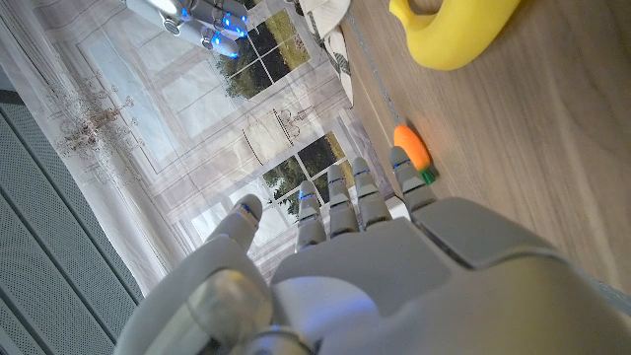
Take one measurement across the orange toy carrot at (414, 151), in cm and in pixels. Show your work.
Physical size ≈ 7.2 cm
Opposite edges: (395, 127), (428, 167)
Size in pixels = sqrt((428 - 395)^2 + (167 - 127)^2) = 52 px
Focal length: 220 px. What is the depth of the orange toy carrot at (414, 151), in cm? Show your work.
Distance = focal length * physical size / size in pixels = 220 * 7.2 / 52 = 30.5 cm
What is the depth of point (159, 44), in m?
0.618
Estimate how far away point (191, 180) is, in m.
0.654
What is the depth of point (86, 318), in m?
1.094
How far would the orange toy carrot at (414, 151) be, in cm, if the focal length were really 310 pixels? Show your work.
Distance = focal length * physical size / size in pixels = 310 * 7.2 / 52 = 42.9 cm
